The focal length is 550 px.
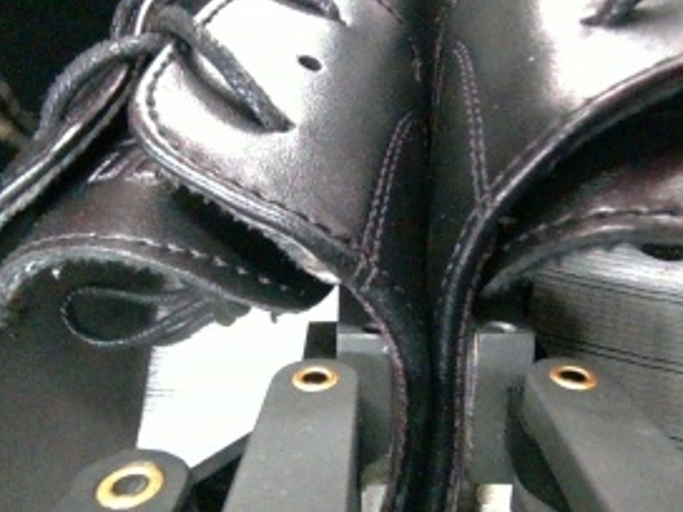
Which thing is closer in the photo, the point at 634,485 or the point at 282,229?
the point at 634,485

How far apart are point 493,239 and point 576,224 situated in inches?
0.46

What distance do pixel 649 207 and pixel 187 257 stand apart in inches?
2.33

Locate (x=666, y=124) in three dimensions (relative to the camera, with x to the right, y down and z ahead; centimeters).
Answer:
(4.2, -1.7, 6.8)

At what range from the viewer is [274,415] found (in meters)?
0.066

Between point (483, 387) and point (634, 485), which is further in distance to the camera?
point (483, 387)

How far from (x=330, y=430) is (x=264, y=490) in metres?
0.011

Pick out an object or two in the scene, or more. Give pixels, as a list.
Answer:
- shoes (340, 124)

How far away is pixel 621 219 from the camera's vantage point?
0.066 meters

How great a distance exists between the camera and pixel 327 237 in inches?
2.95

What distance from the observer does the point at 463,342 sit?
79 mm

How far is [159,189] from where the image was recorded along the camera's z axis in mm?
76

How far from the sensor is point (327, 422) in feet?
0.209

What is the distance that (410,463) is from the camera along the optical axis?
8.3cm

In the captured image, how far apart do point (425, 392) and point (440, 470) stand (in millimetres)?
14

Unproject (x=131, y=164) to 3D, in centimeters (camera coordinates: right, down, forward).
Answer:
(-2.9, -1.3, 7.8)

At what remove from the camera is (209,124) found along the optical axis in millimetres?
75
